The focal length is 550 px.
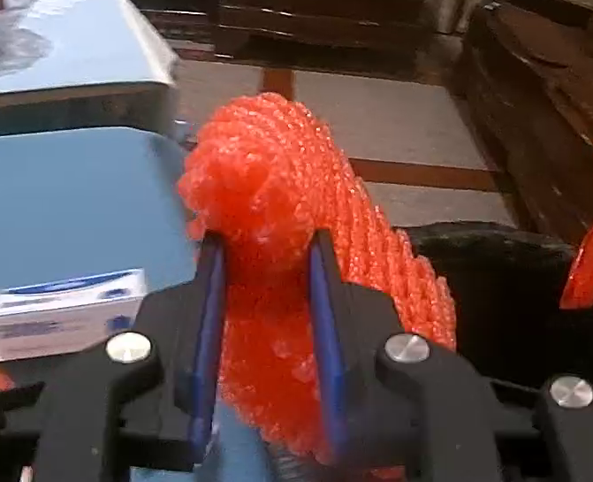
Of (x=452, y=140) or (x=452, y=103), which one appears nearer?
(x=452, y=140)

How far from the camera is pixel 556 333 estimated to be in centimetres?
44.1

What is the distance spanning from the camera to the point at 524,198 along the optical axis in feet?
4.223

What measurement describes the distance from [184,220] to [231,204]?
1.196ft

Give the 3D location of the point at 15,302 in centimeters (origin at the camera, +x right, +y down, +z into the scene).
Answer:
(-17.1, 4.6, 30.5)

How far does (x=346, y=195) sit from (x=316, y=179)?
1.5 centimetres

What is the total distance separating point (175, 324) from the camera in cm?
8.9

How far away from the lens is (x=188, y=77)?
1839 millimetres

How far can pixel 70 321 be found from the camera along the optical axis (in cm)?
30.3

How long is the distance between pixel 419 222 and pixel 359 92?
2.407ft

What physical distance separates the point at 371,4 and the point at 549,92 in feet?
3.024

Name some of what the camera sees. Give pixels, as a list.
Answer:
- orange foam net (300, 262)

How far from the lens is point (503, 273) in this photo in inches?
17.29

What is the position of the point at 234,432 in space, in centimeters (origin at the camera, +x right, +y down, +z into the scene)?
(-3.5, 11.8, 31.5)

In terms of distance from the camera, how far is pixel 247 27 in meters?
1.923

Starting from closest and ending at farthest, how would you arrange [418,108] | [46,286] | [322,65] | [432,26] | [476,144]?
[46,286] < [476,144] < [418,108] < [322,65] < [432,26]

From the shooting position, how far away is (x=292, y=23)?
1.911 meters

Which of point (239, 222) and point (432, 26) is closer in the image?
point (239, 222)
